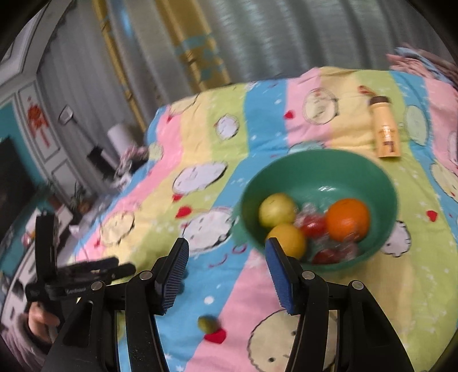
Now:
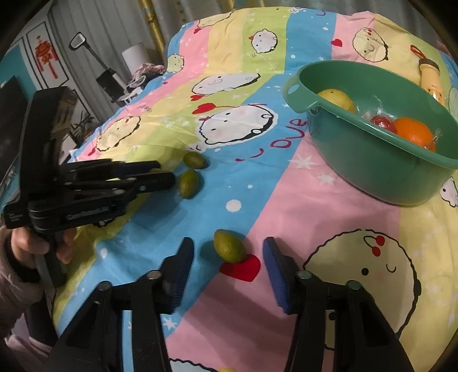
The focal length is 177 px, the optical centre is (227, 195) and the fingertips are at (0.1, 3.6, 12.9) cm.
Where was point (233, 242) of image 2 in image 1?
[209, 320]
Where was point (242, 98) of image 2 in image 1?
[212, 200]
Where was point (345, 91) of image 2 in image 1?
[286, 192]
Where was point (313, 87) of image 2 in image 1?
[259, 196]
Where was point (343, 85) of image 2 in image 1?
[286, 182]
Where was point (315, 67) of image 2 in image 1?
[262, 172]
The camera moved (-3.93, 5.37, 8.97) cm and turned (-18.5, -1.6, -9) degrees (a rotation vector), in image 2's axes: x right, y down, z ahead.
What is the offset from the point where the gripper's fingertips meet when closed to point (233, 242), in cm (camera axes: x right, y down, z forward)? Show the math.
Same point in image 1: (209, 320)
Lens distortion: too large to triangulate
Depth by eye ≈ 11.7 cm
Right of the camera = (x - centre x) × depth / focal length = (233 - 227) × 11.7 / 177 = 0.4 cm
Down from the camera = (y - centre y) × depth / focal length = (242 - 195) × 11.7 / 177 = 3.1 cm
From the fingertips = (right, down, depth) - fingertips = (0.4, 3.1, 11.7) - (0.1, 3.6, 12.9) = (0.3, -0.5, -1.2) cm
Would the fingertips close on that exact spot? yes
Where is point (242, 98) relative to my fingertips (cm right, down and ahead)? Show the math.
Same point in image 1: (212, 200)
Lens distortion: too large to triangulate
Depth by eye ≈ 27.4 cm
Right of the camera ≈ 2.7 cm
Down from the camera ≈ -16.9 cm
From the fingertips = (right, down, depth) - fingertips = (2.7, -16.9, 27.4) - (0.1, 3.6, 12.9) = (2.6, -20.5, 14.5) cm
Would the fingertips close on that exact spot? no
